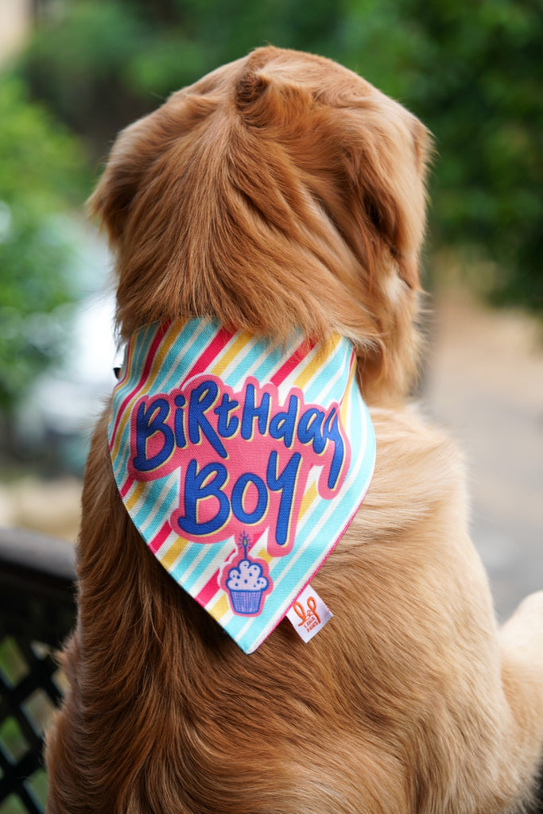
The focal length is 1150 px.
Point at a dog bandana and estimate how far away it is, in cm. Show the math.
Location: (240, 463)
Endpoints: (211, 320), (267, 636)
Span in pixels = sqrt((267 - 211)^2 + (636 - 320)^2) = 321 px
Actual span: about 19.2 cm
Depth = focal length * actual span / span in pixels = 1150 * 19.2 / 321 = 68.8 cm
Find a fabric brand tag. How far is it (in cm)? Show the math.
Location: (308, 614)
Endpoints: (305, 641), (310, 585)
Span in pixels = sqrt((310 - 305)^2 + (641 - 585)^2) = 56 px
Actual span: about 3.4 cm
Depth = focal length * actual span / span in pixels = 1150 * 3.4 / 56 = 69.8 cm
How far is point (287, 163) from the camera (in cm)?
73.6
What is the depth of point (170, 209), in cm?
73.5
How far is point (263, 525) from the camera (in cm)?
68.9
